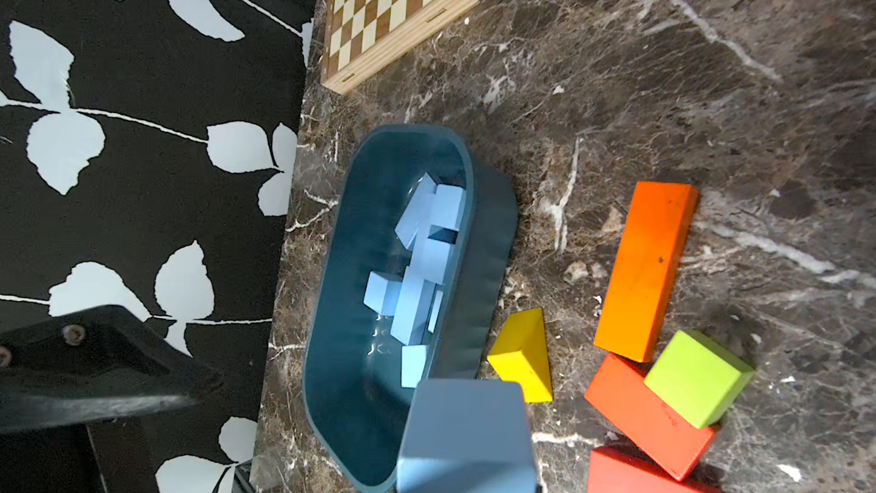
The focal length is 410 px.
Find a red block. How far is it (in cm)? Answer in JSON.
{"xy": [674, 444], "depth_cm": 19.9}
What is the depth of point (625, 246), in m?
0.23
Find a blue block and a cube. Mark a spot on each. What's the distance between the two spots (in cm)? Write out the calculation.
Blue block: pixel (468, 492), depth: about 8.9 cm
Cube: pixel (699, 378), depth: about 18.2 cm
Gap in the image plane: about 10.4 cm
Depth gap = 18.2 - 8.9 = 9.3 cm
Straight-line distance = sqrt(gap in the image plane^2 + depth gap^2) = sqrt(10.4^2 + 9.3^2) = 14.0 cm
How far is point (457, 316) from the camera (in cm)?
26.3
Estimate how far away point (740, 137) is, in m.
0.21
